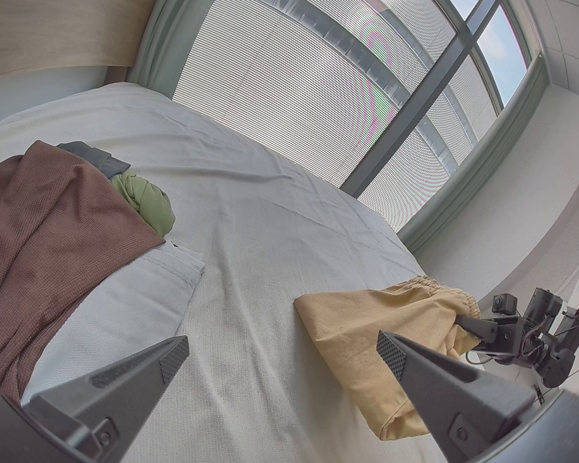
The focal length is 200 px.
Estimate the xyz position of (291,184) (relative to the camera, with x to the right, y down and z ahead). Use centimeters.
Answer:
(0.9, -18.8, 79.7)

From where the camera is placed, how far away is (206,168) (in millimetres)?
488

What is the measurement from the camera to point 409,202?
64.78 inches

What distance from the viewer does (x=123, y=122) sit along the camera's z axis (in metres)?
0.425

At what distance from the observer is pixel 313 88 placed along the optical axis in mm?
1061

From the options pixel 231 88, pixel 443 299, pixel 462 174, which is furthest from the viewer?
pixel 462 174

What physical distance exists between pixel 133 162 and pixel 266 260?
0.344 m

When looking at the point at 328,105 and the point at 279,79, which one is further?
the point at 328,105

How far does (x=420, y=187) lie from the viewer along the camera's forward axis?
1.563 metres

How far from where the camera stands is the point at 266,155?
941 millimetres

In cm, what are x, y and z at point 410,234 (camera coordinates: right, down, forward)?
(112.1, 1.9, 173.5)

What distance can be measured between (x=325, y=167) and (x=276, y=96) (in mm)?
593

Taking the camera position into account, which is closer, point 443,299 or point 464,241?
point 443,299

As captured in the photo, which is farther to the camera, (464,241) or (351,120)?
(464,241)

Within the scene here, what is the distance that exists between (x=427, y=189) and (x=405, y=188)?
0.849ft

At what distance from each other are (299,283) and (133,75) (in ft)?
4.012

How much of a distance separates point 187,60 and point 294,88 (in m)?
0.618

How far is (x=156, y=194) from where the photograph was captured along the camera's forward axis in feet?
0.877

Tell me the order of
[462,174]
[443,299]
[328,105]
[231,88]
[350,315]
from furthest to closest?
[462,174] → [328,105] → [231,88] → [350,315] → [443,299]

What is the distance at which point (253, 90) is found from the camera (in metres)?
0.996

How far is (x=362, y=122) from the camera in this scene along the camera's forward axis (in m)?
1.259

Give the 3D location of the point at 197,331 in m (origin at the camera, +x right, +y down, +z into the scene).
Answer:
(-0.110, 0.120, 0.215)

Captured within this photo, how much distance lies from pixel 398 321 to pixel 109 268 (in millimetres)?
326
